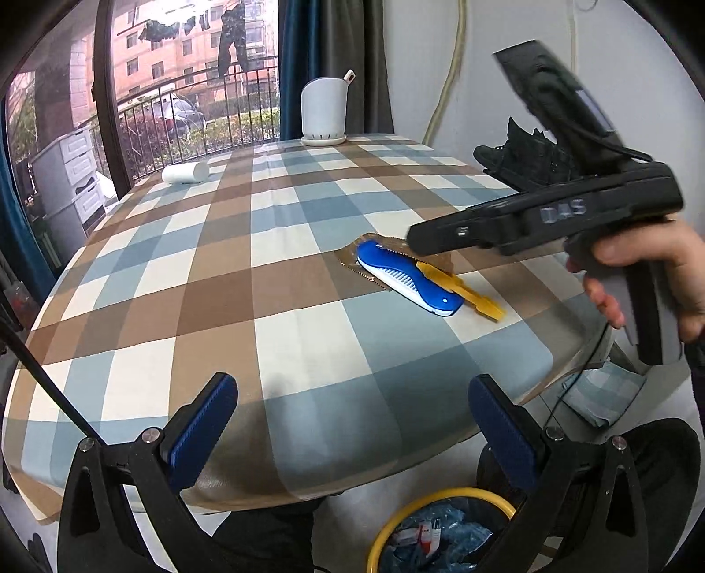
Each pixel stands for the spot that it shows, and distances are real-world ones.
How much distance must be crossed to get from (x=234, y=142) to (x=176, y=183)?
2.79 metres

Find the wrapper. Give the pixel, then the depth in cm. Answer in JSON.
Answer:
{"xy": [353, 256], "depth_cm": 23.3}

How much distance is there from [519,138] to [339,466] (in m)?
0.73

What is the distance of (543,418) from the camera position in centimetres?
58.3

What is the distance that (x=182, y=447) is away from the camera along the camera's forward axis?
0.201 feet

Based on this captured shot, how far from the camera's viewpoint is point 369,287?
206mm

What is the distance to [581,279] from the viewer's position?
0.22m

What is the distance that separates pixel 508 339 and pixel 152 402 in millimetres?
242

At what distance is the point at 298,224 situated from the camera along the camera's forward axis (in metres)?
0.28

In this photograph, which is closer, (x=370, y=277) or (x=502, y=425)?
(x=502, y=425)

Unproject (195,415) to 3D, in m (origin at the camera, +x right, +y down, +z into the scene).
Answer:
(-0.053, 0.039, 0.075)

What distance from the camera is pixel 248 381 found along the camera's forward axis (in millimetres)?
146

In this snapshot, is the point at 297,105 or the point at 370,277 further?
the point at 297,105

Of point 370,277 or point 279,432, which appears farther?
point 370,277

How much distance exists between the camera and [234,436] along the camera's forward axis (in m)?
0.12

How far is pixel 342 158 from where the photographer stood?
486mm

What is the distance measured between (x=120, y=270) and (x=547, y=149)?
0.85m

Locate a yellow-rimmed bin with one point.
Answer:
[441,529]

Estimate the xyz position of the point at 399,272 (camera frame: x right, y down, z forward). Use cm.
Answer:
(3.6, -2.1, 20.3)
